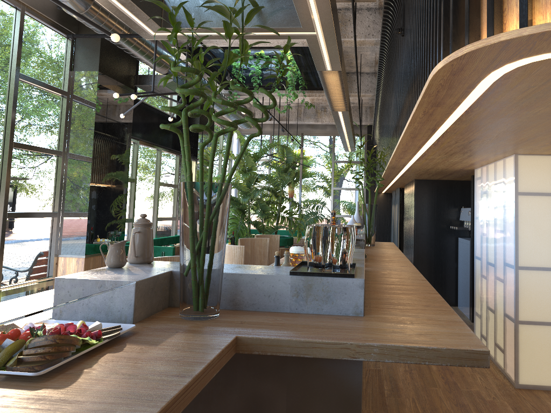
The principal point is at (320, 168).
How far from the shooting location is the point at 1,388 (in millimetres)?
1088

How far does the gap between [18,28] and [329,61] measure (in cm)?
470

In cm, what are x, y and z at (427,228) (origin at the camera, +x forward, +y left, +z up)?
(779, -174, -99)

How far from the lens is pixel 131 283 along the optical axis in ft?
5.54

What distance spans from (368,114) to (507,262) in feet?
31.1

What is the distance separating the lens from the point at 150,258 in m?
2.25

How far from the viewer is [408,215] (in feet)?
28.9

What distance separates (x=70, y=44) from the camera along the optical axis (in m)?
6.53

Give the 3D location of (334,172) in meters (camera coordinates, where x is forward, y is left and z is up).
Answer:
(14.40, -0.40, -0.14)

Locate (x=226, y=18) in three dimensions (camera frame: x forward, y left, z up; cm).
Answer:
(203, 40, 64)

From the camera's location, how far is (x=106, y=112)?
6.75 m

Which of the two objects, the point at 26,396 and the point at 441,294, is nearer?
the point at 26,396

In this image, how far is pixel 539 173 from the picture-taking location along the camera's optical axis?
424cm

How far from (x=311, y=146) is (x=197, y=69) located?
12558 mm

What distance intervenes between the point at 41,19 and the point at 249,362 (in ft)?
18.8

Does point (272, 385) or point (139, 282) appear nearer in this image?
point (139, 282)

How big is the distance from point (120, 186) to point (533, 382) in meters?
5.95

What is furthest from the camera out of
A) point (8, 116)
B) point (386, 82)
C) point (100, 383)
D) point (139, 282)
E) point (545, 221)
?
point (386, 82)

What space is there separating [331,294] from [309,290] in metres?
0.09

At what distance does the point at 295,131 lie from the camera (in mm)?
14522

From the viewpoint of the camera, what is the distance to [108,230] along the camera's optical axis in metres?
6.90

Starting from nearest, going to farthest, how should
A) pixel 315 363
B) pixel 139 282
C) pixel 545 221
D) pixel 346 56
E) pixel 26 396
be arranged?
pixel 26 396, pixel 139 282, pixel 315 363, pixel 545 221, pixel 346 56

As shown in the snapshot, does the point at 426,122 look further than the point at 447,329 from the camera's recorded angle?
Yes
